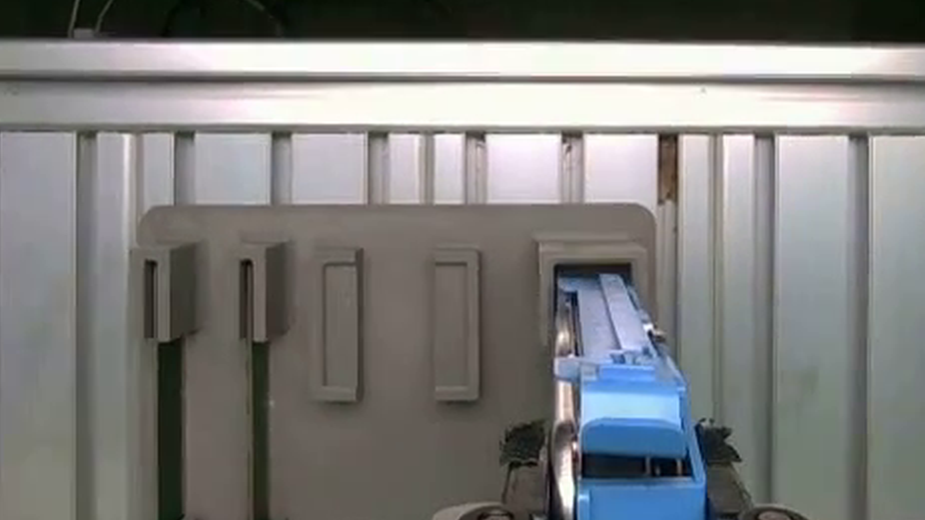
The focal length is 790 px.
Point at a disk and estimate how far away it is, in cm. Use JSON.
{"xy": [636, 503], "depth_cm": 12.6}
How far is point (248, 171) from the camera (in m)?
0.32
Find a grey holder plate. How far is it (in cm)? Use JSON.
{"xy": [394, 249], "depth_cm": 31.5}
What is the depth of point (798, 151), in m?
0.33
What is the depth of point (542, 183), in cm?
32.6
